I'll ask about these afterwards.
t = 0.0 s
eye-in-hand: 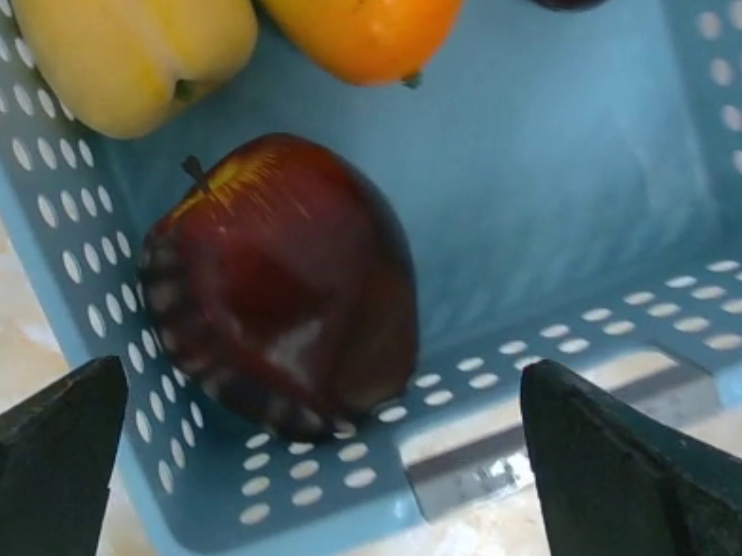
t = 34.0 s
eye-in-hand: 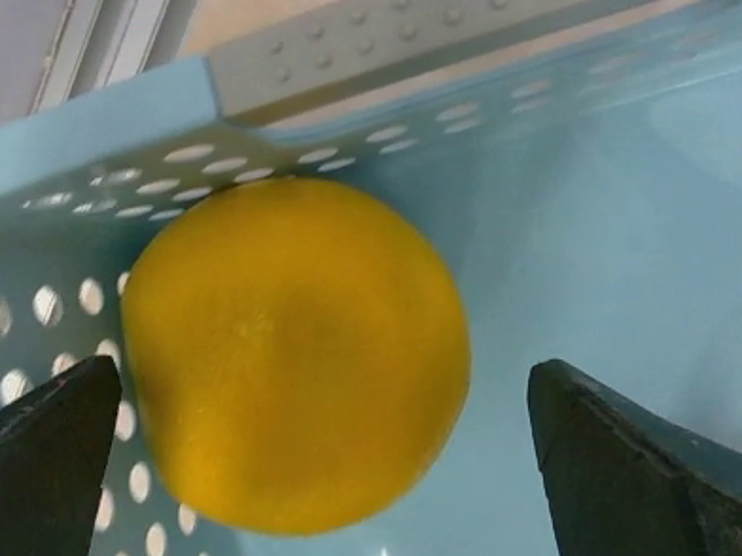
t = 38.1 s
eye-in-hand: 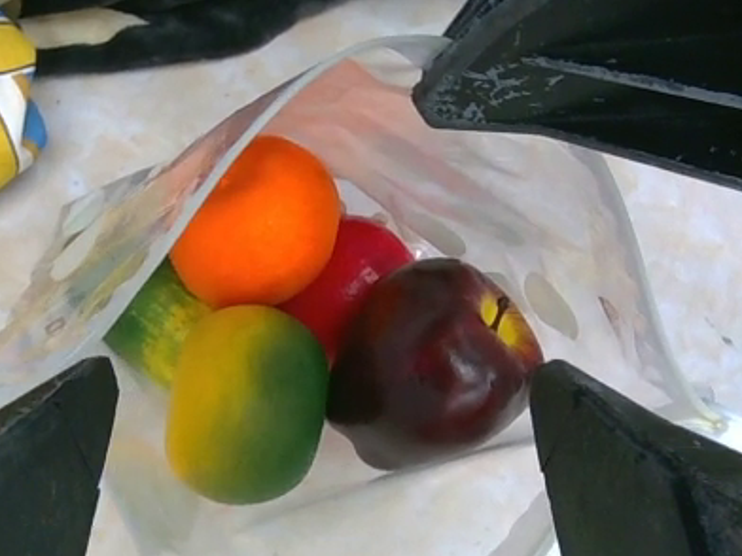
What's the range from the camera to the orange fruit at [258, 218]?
27.7 centimetres
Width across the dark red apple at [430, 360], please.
8.1 centimetres
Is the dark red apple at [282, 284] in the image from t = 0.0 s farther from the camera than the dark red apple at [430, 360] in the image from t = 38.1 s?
no
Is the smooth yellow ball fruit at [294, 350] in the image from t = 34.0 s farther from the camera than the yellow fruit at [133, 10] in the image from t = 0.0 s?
no
